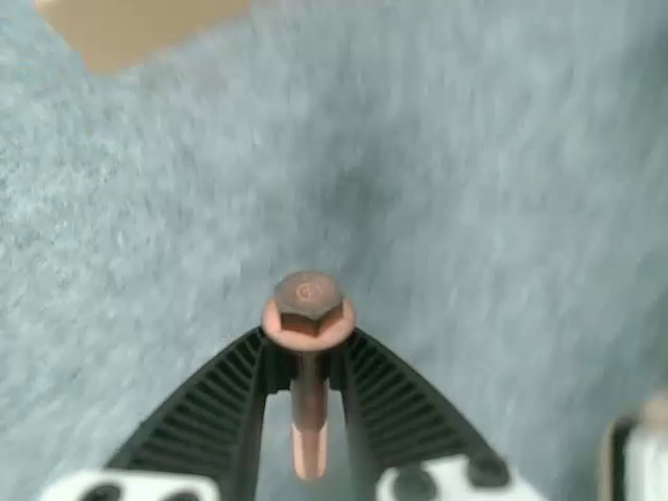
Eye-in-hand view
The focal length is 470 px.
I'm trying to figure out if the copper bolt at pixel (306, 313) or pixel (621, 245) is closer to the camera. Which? the copper bolt at pixel (306, 313)
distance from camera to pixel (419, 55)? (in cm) roughly 29.2 cm
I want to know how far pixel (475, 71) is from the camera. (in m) roughly 0.291 m
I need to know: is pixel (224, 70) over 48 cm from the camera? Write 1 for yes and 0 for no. 0
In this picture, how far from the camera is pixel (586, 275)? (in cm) roughly 27.3 cm
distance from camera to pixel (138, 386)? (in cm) roughly 25.5 cm
